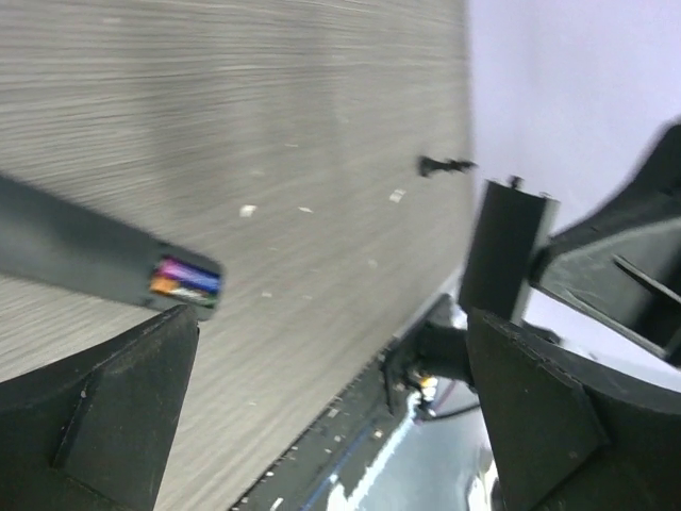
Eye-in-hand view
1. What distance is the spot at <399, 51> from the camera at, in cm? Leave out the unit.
48.8
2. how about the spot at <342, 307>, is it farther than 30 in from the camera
no
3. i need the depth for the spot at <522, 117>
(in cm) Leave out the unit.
69.8
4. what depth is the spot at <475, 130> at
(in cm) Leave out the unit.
73.4
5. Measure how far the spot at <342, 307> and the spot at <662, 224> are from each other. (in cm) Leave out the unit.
28.3
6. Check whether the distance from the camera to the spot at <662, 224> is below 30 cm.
yes
